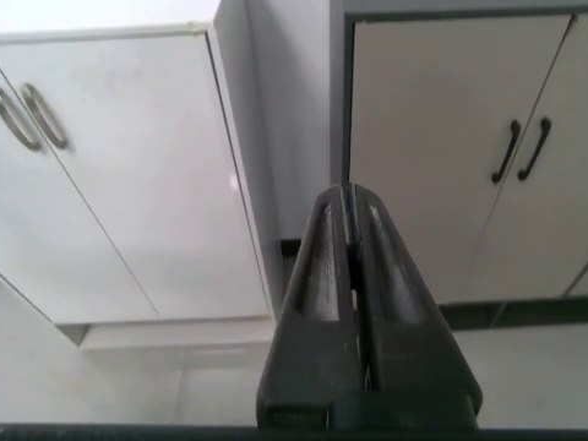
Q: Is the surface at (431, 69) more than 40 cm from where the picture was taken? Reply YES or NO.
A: YES.
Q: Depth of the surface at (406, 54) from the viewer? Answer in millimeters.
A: Approx. 556 mm.
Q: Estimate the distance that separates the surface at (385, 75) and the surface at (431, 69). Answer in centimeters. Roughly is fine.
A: Approx. 7 cm.
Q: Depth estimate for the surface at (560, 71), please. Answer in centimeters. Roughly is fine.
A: Approx. 60 cm.
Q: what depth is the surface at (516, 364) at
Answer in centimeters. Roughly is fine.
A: Approx. 108 cm.
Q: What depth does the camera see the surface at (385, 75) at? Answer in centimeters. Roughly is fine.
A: Approx. 58 cm.
